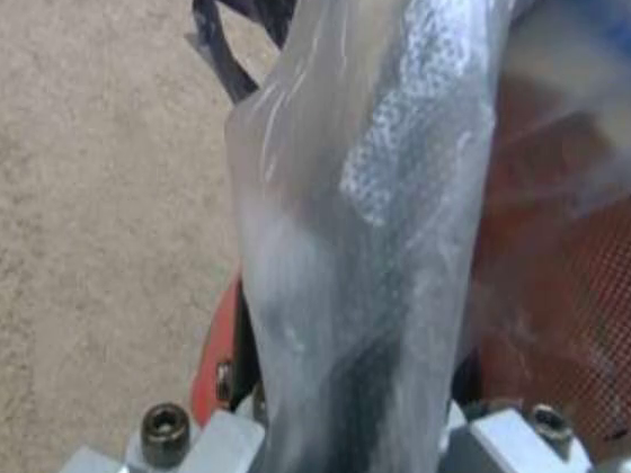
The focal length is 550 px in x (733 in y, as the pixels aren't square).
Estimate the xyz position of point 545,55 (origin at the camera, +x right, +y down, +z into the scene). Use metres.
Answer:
(0.062, -0.037, 0.157)

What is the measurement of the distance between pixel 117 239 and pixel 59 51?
0.464 ft

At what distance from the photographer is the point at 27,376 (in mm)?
396

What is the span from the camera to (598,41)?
0.157 metres

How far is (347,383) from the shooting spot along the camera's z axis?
0.083 meters

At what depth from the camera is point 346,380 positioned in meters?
0.082

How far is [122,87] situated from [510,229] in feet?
1.266

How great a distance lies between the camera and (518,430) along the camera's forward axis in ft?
0.289

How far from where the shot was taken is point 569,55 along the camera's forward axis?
0.158 meters

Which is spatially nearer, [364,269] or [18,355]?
[364,269]

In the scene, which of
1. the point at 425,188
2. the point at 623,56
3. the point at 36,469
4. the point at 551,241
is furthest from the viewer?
the point at 36,469

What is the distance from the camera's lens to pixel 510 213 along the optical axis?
0.635ft

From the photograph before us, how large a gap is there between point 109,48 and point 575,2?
432 millimetres

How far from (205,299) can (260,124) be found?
1.195 feet

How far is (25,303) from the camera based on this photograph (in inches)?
16.06

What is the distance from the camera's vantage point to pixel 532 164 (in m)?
0.184

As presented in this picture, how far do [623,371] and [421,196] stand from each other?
16.7 cm

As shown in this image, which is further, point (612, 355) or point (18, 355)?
point (18, 355)

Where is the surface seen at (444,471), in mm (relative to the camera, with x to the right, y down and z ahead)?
(22, 30, 96)

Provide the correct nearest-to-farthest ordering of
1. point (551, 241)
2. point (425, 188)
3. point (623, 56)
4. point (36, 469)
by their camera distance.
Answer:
point (425, 188), point (623, 56), point (551, 241), point (36, 469)

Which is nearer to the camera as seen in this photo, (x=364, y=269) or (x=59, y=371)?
(x=364, y=269)

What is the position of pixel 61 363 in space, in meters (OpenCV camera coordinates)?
(-0.197, 0.074, 0.407)

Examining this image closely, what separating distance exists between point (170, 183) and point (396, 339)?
0.421 metres
